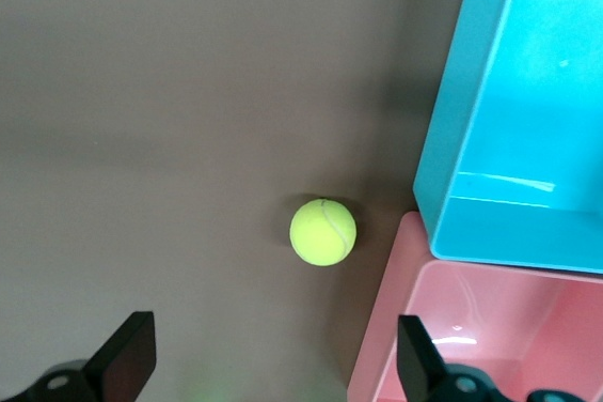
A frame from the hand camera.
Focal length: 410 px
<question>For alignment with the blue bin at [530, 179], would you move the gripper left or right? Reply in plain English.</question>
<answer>Looks like right.</answer>
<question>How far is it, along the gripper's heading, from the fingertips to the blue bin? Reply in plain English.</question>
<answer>270 mm along the approach axis.</answer>
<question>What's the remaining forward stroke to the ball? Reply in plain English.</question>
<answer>Something like 225 mm.</answer>
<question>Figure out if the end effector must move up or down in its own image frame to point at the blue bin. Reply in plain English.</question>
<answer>Head up to aim at the blue bin.</answer>
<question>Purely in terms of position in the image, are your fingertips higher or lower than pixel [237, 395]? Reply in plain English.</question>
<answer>The fingertips are higher in the image.</answer>
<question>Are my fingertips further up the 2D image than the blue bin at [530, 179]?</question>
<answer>No.</answer>
